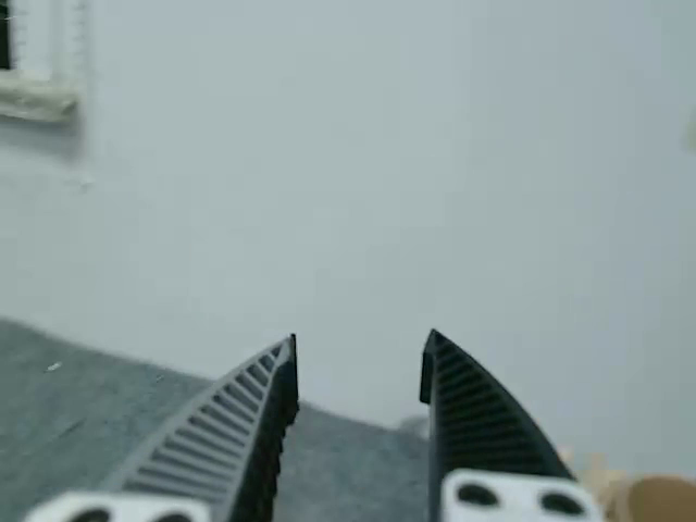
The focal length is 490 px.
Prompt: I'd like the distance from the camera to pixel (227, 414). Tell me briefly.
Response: The depth of pixel (227, 414) is 0.091 m.

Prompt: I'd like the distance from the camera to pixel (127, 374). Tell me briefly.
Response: The depth of pixel (127, 374) is 0.469 m.

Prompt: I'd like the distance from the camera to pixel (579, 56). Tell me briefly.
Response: The depth of pixel (579, 56) is 0.375 m.

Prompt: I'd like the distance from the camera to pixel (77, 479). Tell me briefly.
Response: The depth of pixel (77, 479) is 0.355 m.

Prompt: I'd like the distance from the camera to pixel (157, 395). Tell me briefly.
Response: The depth of pixel (157, 395) is 0.451 m.

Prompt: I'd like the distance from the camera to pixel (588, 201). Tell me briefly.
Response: The depth of pixel (588, 201) is 0.409 m.

